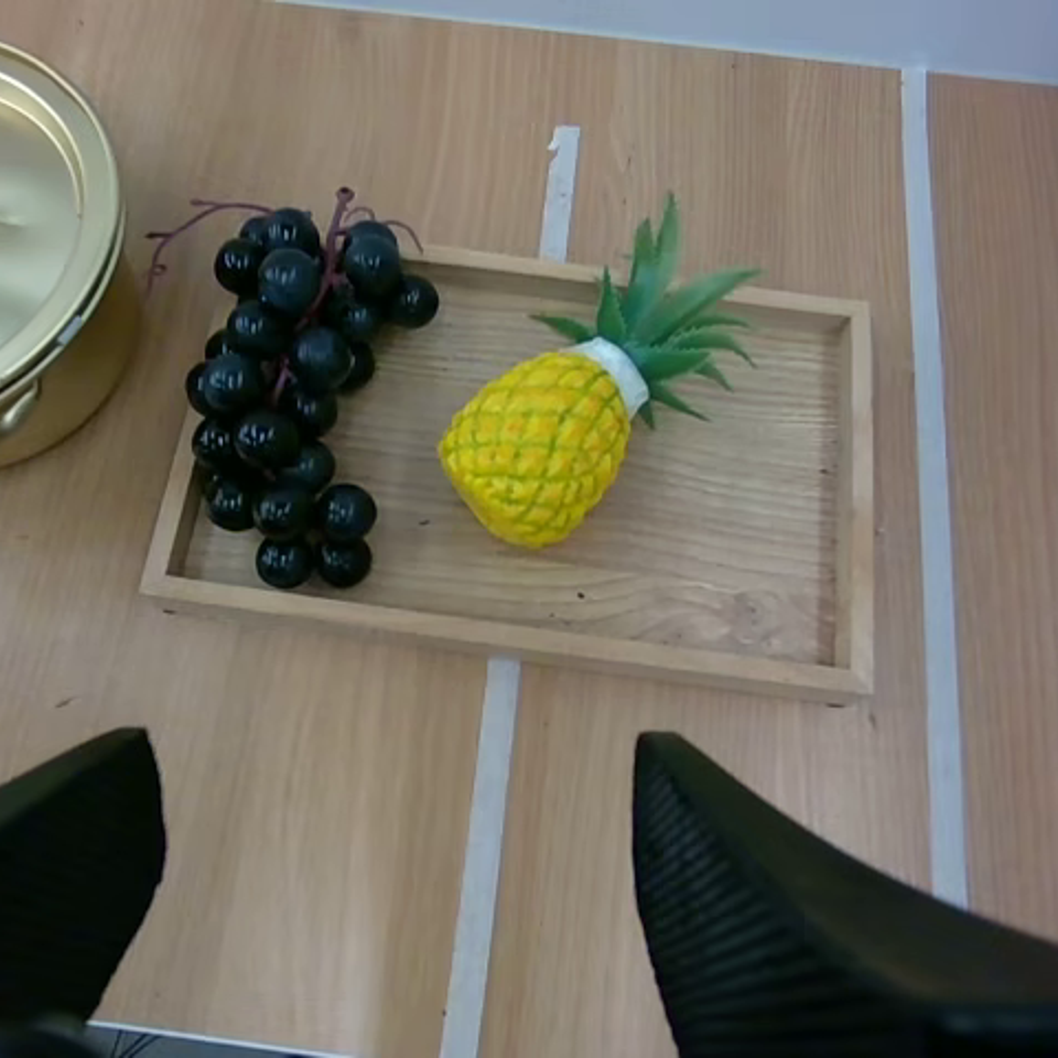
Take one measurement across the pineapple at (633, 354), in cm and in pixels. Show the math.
Actual span ≈ 12.7 cm
Opposite edges: (467, 504), (726, 271)
Span in pixels = √((726 − 467)² + (504 − 271)²) = 348 px
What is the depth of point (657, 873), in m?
0.102
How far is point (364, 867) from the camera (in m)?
0.299
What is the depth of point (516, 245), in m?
0.378
